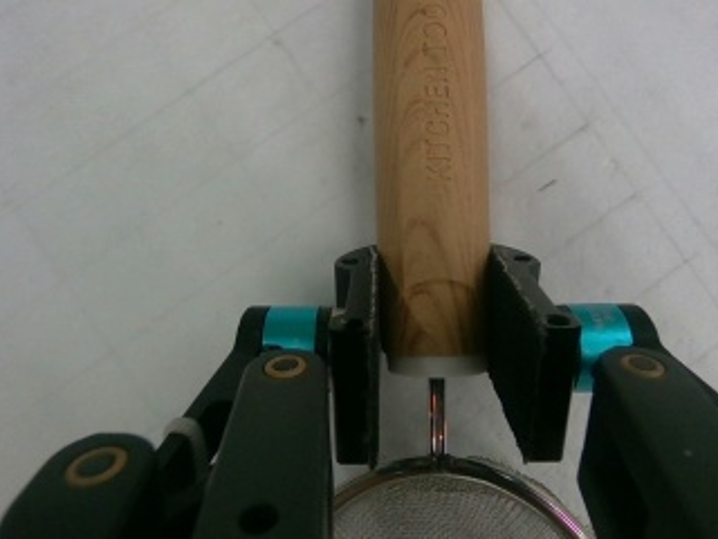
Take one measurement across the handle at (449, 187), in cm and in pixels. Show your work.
Physical size ≈ 2.0 cm
Edge pixels: (378, 189), (488, 186)
Apparent size = sqrt((488 - 378)^2 + (189 - 186)^2) = 110 px
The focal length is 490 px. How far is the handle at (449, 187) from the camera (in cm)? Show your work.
Depth = focal length * physical size / apparent size = 490 * 2.0 / 110 = 8.9 cm
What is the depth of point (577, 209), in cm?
11.2
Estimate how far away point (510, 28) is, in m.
0.114
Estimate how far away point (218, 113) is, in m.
0.112
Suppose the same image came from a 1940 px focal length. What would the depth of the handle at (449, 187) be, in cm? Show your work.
Depth = focal length * physical size / apparent size = 1940 * 2.0 / 110 = 35.3 cm
